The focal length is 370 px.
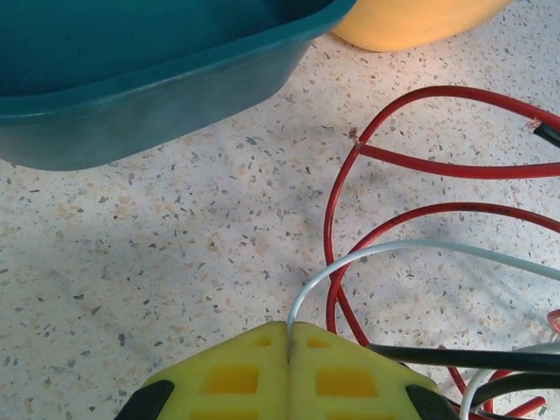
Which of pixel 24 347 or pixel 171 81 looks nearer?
pixel 171 81

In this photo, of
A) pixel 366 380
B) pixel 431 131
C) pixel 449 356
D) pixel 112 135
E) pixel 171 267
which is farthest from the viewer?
pixel 431 131

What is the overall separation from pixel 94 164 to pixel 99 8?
8.0cm

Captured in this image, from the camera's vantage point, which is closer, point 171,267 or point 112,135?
point 112,135

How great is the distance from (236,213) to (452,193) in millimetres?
114

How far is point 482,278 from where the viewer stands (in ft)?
0.593

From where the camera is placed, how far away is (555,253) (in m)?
0.198

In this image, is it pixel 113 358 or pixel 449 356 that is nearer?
pixel 449 356

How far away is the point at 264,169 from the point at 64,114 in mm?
91

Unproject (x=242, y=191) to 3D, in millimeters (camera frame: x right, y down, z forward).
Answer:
(-16, -8, 161)

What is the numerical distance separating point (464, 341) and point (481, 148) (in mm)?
106

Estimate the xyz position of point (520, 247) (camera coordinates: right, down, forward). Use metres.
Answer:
(0.128, 0.020, 0.193)

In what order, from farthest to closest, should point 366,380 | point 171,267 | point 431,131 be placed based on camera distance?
point 431,131, point 171,267, point 366,380

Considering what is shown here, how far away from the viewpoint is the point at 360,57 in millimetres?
201

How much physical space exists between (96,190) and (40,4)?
8.7cm

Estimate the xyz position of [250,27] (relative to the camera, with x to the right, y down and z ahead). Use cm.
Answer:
(-1.5, -9.0, 18.1)

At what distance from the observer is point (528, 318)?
0.594 feet

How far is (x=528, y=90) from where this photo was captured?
23.1cm

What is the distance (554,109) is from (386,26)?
0.142 metres

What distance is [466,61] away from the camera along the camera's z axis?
22.3cm

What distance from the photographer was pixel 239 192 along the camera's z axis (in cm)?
16.0

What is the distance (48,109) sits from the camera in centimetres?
8.4

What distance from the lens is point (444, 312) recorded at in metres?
0.170
